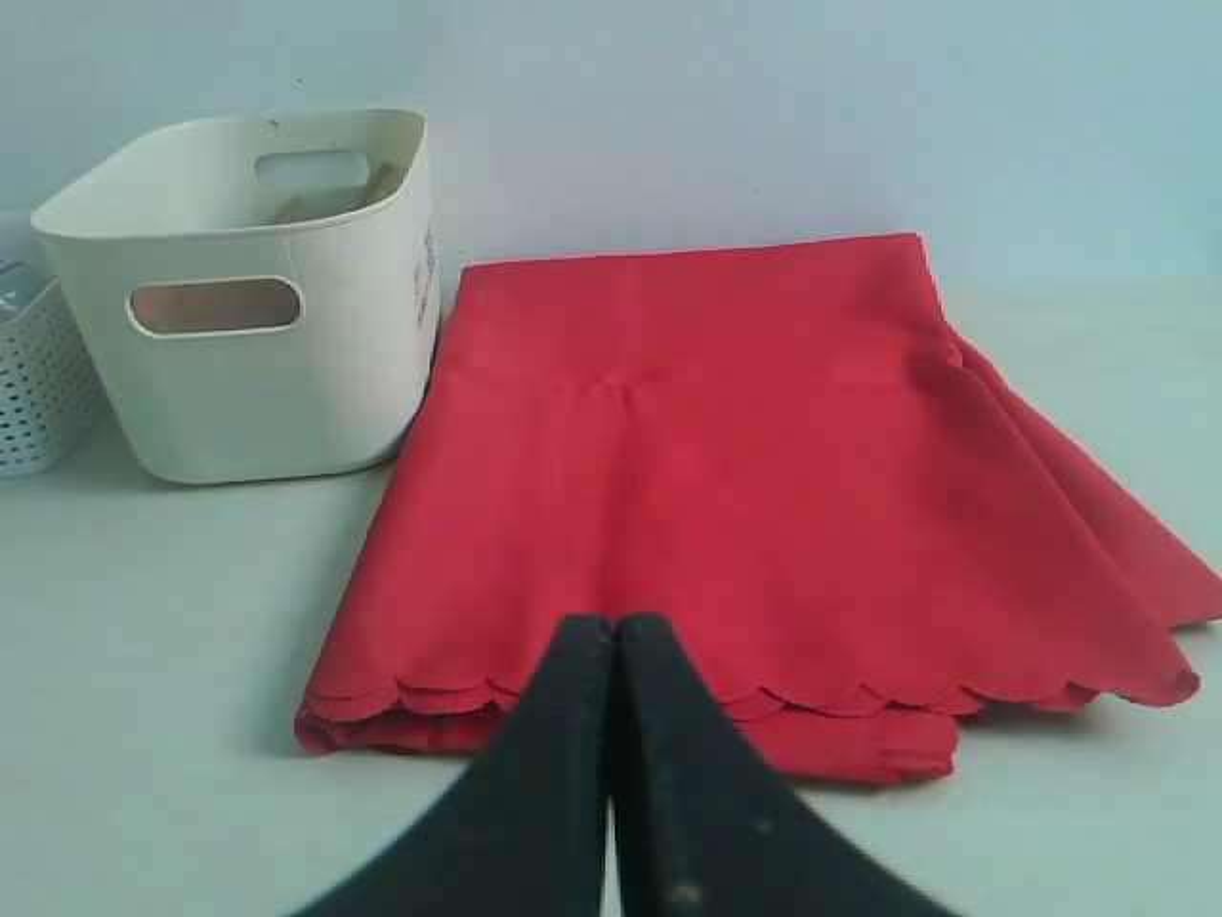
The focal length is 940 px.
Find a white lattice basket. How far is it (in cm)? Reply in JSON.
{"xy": [48, 381], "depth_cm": 51.9}
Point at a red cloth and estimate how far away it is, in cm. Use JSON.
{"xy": [749, 444], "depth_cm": 49.7}
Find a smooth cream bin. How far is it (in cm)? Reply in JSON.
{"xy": [256, 316], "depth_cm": 45.9}
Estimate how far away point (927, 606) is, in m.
0.386
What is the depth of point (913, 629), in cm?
37.6
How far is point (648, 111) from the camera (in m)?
0.626
